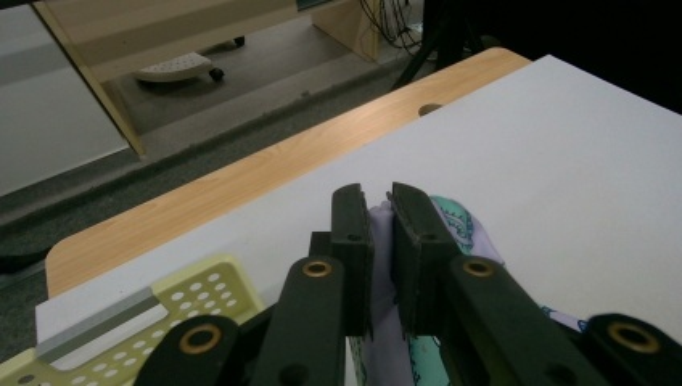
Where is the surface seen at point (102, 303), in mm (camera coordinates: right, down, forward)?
(-238, 109, 344)

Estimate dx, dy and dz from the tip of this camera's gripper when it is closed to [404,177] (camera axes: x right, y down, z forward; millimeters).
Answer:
(69, -27, 320)

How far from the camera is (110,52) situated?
111.4 centimetres

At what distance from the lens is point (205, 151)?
53.80 inches

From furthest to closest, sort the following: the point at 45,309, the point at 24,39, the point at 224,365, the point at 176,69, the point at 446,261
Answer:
the point at 176,69 > the point at 24,39 > the point at 45,309 > the point at 446,261 > the point at 224,365

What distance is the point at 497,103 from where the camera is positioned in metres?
0.518

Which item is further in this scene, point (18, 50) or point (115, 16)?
point (115, 16)

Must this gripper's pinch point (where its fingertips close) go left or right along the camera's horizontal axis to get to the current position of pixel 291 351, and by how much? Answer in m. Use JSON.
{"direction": "left", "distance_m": 0.017}

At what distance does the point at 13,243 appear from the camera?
1.126m

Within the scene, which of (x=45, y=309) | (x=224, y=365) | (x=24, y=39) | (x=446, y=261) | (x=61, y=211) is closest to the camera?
(x=224, y=365)

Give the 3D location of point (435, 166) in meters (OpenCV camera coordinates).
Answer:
(0.119, -0.034, 0.443)

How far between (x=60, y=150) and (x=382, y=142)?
1252mm

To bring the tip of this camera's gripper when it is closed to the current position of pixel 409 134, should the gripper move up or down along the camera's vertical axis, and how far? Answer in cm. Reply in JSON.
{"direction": "up", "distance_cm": 8.9}

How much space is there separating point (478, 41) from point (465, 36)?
0.193 feet

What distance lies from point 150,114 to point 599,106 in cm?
161.1

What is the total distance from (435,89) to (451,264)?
562mm

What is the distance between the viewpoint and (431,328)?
0.259 feet

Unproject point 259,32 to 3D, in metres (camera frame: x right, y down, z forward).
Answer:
(-0.463, -0.910, 1.974)

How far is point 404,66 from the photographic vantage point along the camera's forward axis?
1687mm

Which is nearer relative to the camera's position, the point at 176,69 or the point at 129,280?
the point at 129,280

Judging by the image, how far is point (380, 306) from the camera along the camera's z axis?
0.092 meters

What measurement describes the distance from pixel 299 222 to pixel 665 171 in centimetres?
44.4

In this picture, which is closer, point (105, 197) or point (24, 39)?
point (24, 39)

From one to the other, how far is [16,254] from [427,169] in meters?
1.326

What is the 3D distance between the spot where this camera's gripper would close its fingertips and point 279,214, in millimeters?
304

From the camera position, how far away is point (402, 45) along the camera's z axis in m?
1.758

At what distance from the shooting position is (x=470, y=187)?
41.8 cm
